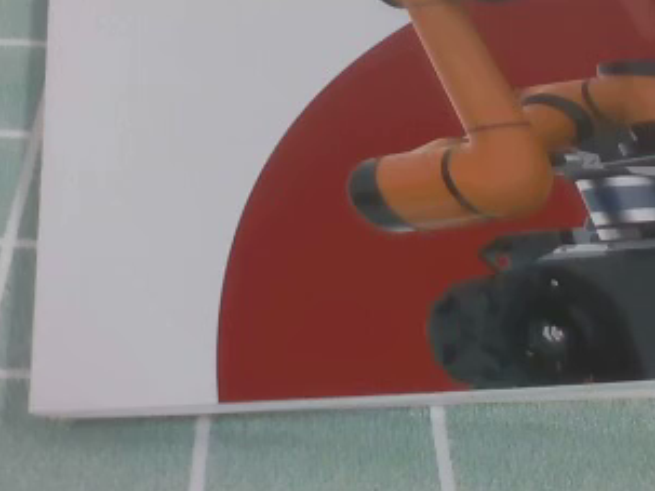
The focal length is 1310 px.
Relative to the spot at pixel column 236, row 275, how far back does the spot at pixel column 286, row 102 sit? Use m. A rough figure will do. Leave out the unit. 0.05
how far is it the spot at pixel column 163, row 301 to the spot at pixel column 236, row 275
Use m. A rough figure will do. Leave out the unit. 0.02
Which would the camera see as farther away: the spot at pixel column 636, row 223 or the spot at pixel column 107, row 399? spot at pixel column 636, row 223
Measure the straight-line distance from the spot at pixel column 452, row 476 to the spot at pixel column 107, row 399. Use m. A rough figure will do. Leave out the unit. 0.07
the depth at the spot at pixel column 452, row 476? Use m. A rough figure will do. Leave out the unit. 0.27
The spot at pixel column 286, row 102 from the spot at pixel column 636, row 223, distance? Use m. A rough figure will do. Leave out the unit. 0.10
